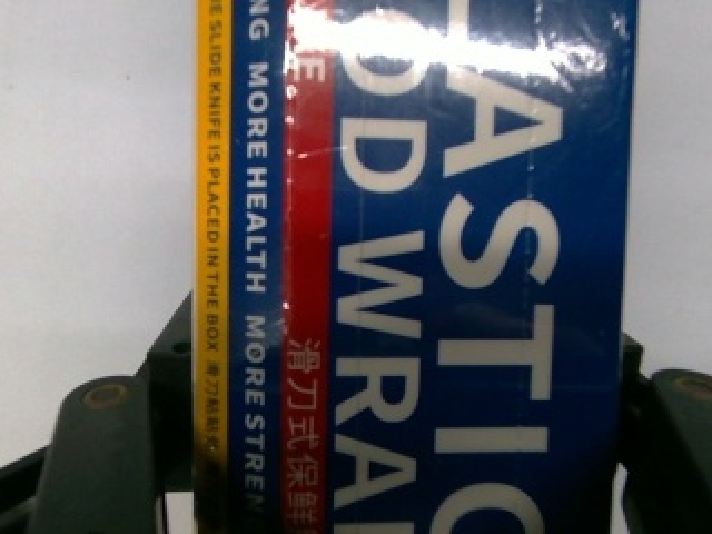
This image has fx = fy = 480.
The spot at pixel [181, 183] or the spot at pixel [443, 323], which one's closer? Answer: spot at pixel [443, 323]
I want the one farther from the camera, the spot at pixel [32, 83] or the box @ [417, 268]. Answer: spot at pixel [32, 83]
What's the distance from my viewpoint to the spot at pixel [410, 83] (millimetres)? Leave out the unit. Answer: 49
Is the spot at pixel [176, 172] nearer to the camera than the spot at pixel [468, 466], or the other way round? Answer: spot at pixel [468, 466]
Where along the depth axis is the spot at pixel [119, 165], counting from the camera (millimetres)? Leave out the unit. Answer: 106
